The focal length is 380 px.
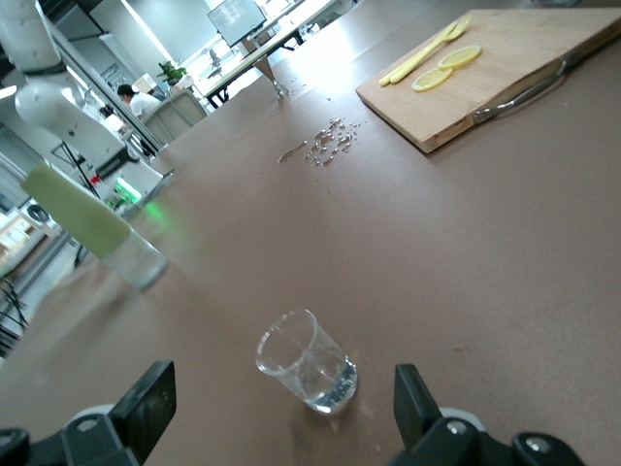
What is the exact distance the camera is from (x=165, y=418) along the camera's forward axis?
0.14 metres

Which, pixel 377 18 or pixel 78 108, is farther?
pixel 377 18

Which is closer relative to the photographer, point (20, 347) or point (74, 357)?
point (74, 357)

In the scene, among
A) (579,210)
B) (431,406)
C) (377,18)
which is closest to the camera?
(431,406)

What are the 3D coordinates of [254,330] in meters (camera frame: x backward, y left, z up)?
(-0.371, 0.058, -0.095)

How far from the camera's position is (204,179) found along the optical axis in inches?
36.13

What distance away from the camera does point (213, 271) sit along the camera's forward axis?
52.1 centimetres

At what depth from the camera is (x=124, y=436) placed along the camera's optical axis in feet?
0.37

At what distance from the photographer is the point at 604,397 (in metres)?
0.18

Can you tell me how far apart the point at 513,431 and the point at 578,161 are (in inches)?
8.55

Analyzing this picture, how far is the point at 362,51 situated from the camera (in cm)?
94.0

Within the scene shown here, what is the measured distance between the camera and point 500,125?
1.270ft

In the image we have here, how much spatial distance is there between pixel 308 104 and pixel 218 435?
0.74 meters

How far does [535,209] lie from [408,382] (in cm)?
21.6

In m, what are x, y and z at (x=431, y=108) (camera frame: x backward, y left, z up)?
(-0.462, -0.146, 0.156)

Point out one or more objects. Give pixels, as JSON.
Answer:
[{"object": "glass", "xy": [308, 362]}]

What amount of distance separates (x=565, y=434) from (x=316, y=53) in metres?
1.31

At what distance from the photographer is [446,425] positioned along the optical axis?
106mm
